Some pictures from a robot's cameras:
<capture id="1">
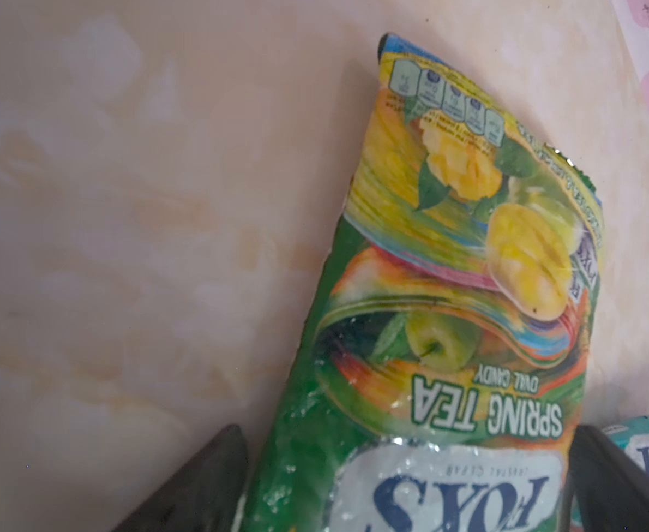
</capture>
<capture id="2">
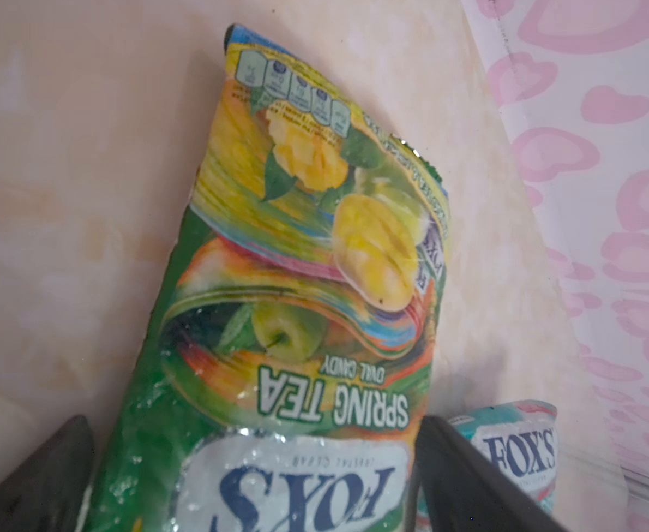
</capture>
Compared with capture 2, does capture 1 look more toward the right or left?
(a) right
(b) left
b

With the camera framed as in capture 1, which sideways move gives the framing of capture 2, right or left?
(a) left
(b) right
b

